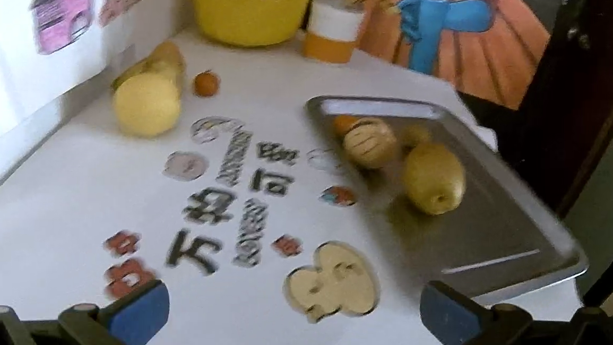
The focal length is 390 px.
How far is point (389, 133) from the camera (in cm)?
35.1
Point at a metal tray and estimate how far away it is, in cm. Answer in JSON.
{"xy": [493, 240], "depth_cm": 31.0}
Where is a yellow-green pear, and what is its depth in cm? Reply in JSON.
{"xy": [433, 178], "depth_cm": 30.2}
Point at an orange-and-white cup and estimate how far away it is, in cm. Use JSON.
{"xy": [334, 30], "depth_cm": 55.3}
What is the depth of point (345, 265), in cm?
26.0
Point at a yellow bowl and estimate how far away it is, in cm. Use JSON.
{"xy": [250, 14], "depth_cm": 50.8}
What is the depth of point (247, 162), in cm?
33.3
